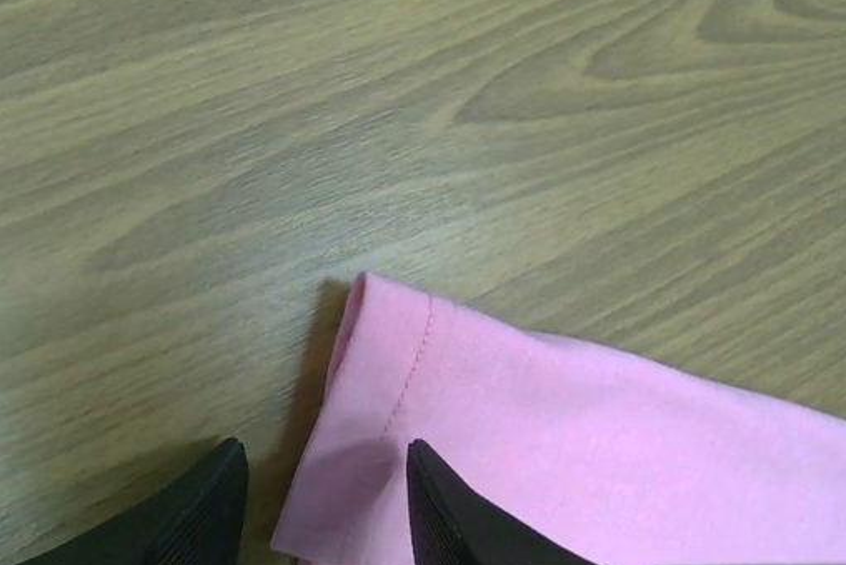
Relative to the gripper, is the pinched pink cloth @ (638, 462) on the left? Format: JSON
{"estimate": false}

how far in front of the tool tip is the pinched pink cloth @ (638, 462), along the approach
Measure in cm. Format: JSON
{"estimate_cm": 2.3}

